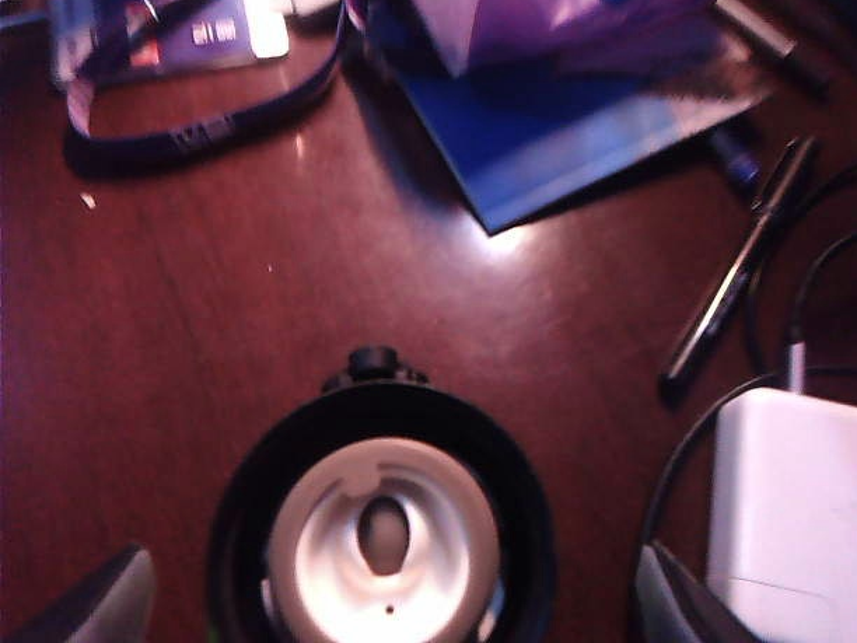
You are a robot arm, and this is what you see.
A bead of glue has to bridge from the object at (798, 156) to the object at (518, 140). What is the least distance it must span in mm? 23
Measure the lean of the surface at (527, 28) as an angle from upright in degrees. 4
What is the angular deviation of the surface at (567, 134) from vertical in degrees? 82
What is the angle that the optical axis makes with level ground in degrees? 67
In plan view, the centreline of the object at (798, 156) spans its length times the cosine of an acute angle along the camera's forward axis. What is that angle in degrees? 33
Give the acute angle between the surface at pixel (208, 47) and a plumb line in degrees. 84
